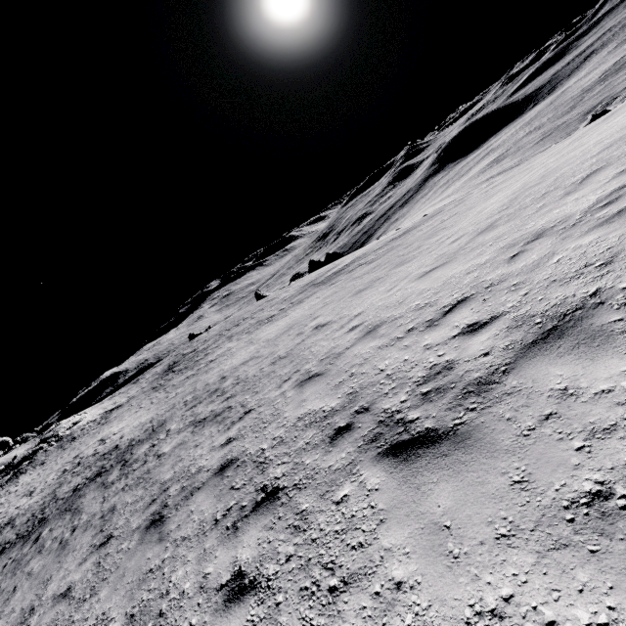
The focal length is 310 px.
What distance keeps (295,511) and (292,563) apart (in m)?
0.64

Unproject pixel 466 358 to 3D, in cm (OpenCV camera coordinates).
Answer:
(183, 55, 375)

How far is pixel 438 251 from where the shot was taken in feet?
30.9

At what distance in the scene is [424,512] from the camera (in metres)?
2.44

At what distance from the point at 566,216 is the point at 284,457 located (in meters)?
6.10

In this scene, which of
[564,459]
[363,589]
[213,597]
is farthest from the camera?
[213,597]

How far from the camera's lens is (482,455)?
2.49m

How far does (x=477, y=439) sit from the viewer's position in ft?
8.70

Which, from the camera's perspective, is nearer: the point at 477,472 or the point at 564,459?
the point at 564,459

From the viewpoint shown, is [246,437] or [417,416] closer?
[417,416]

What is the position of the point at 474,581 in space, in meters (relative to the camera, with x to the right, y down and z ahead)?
(0.95, 1.57, 1.83)

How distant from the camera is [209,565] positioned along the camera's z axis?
153 inches

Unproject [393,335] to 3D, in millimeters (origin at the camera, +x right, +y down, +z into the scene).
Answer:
(1520, 433, 5895)

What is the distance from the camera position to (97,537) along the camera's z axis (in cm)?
788

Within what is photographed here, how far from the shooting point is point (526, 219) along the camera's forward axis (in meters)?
6.53

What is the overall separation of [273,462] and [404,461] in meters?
2.57

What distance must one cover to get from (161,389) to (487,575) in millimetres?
30513

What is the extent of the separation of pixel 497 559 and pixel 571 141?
13.9 meters

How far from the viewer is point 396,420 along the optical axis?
12.2 feet

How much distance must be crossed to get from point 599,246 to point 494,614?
4.04 metres

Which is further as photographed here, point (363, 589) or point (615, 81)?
point (615, 81)

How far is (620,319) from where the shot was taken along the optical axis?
2.61 m

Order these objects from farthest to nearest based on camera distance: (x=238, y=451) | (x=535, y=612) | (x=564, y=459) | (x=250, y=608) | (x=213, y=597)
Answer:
1. (x=238, y=451)
2. (x=213, y=597)
3. (x=250, y=608)
4. (x=564, y=459)
5. (x=535, y=612)
